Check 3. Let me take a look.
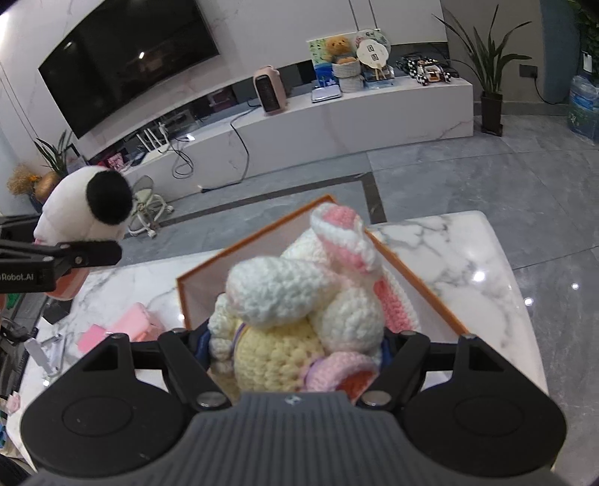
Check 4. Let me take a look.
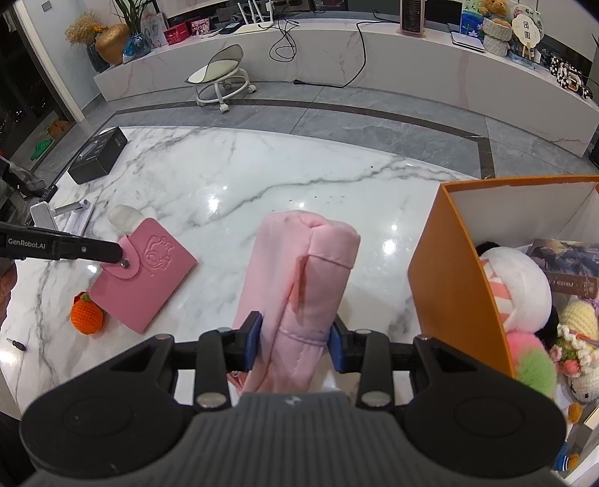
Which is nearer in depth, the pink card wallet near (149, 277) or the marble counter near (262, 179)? the pink card wallet
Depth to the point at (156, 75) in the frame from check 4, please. 1454 mm
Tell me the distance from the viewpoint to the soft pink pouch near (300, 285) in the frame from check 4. 104 mm
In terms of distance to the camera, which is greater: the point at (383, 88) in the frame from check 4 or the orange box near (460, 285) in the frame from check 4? the point at (383, 88) in the frame from check 4
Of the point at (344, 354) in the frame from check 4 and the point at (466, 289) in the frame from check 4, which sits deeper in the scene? the point at (466, 289) in the frame from check 4
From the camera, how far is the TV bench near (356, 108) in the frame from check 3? 1173 mm
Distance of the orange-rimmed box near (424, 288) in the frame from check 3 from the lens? 216 mm
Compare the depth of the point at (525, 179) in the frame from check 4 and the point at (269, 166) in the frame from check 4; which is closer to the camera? the point at (525, 179) in the frame from check 4
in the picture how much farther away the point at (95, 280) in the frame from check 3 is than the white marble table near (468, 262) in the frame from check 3 276 mm
